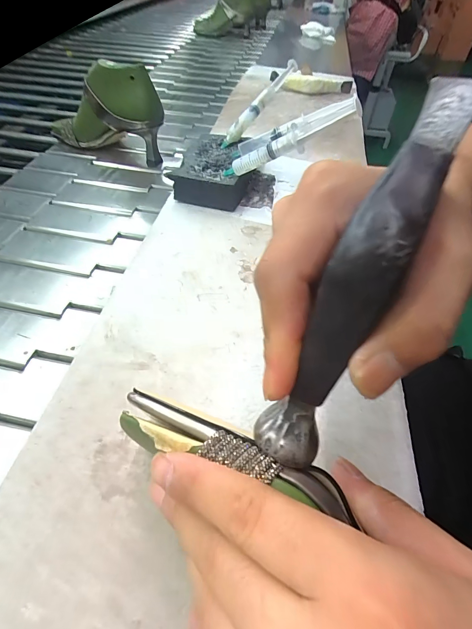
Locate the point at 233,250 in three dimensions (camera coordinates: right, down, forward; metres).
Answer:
(-0.003, -0.067, 0.340)

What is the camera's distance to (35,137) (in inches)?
25.19

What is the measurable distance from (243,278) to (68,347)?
0.600 feet

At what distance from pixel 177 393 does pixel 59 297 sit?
211 millimetres

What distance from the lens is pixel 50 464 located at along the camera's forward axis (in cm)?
20.1

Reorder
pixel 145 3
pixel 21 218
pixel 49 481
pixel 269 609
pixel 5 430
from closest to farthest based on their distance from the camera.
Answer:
1. pixel 269 609
2. pixel 49 481
3. pixel 5 430
4. pixel 21 218
5. pixel 145 3

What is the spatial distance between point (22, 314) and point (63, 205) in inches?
8.38

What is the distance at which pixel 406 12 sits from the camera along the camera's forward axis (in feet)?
5.797

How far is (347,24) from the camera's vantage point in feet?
5.452

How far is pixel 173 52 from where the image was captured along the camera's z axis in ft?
3.592

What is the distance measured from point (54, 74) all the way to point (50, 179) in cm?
63.6

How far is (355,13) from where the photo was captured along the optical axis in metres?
1.715

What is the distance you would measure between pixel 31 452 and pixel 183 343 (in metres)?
0.122

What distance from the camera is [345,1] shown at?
5.443 feet

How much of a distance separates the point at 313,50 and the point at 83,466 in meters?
1.520

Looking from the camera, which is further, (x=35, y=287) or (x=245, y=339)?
(x=35, y=287)

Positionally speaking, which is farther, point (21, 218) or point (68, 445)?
point (21, 218)

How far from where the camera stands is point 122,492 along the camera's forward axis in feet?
0.639

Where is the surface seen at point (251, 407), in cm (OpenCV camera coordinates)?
(1.1, 6.7, 23.5)

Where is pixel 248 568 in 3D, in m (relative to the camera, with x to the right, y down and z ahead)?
(0.004, 0.080, 0.103)

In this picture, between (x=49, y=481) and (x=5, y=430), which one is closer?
(x=49, y=481)

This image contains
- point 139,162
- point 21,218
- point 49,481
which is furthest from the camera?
point 139,162

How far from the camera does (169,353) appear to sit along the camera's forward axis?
10.11 inches
